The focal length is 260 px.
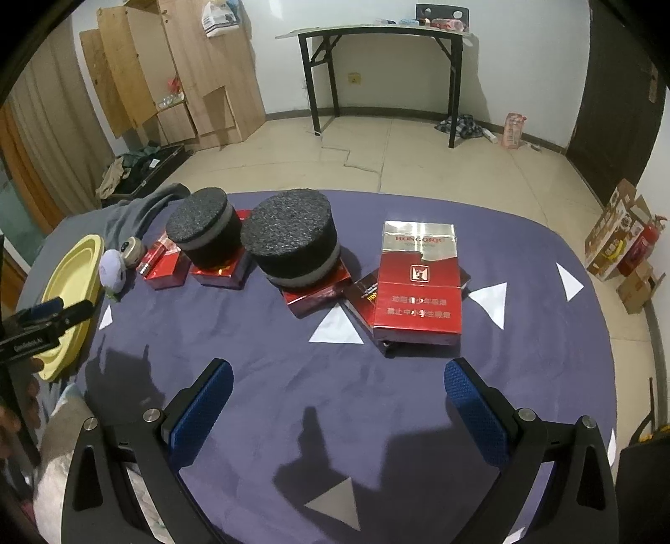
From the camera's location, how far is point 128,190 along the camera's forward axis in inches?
50.75

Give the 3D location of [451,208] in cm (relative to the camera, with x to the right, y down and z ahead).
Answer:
(11.9, -7.6, 24.2)

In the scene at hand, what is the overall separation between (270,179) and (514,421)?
4.559 feet

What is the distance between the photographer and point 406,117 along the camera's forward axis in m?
1.48

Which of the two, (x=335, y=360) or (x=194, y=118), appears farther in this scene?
(x=194, y=118)

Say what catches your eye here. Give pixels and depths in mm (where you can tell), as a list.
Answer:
- foam cylinders [205, 237]: 197 mm
- purple cloth [377, 417]: 157 mm
- black folding table [377, 30]

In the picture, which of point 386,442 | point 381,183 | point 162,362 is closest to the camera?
point 386,442

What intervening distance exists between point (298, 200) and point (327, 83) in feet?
5.94

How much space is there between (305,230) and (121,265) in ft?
0.91

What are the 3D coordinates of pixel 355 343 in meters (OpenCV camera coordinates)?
(0.015, 0.046, 0.190)

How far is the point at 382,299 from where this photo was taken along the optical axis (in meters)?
0.15

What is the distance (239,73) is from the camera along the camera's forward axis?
125.7cm

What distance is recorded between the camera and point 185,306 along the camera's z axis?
23.5 cm

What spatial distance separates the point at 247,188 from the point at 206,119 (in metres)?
0.81

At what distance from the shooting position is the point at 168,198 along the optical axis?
0.35 m

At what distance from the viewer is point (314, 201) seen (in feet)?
0.58

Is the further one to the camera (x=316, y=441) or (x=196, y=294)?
(x=196, y=294)

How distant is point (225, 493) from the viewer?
0.13 metres
